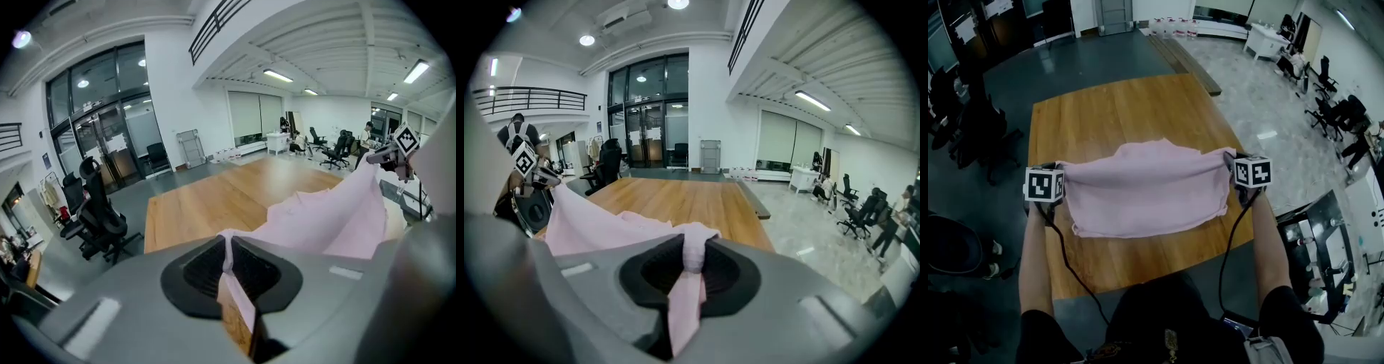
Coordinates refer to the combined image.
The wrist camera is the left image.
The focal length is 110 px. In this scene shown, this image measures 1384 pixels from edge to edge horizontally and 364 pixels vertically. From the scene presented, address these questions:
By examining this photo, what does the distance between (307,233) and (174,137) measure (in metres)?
3.625

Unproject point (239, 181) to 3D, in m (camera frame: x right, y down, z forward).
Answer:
(0.064, -0.002, 0.646)

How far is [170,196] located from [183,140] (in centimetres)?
303.1

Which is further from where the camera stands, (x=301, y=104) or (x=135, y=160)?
(x=301, y=104)

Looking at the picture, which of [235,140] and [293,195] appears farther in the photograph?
[235,140]

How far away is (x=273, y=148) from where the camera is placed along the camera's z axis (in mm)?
4291

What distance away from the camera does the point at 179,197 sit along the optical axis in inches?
22.63

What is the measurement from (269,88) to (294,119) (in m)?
2.019

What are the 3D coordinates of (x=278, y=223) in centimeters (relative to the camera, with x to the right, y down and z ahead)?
(16.8, 13.5, 33.8)

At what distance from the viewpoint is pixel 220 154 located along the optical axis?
3849mm

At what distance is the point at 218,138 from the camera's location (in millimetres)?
3769

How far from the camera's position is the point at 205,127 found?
3.386m

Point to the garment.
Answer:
(338, 210)

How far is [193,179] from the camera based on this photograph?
2.730m

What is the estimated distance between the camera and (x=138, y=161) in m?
2.932

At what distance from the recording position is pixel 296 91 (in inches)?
163.64

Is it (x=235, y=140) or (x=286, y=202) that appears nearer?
(x=286, y=202)

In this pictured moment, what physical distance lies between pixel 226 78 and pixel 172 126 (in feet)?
7.917
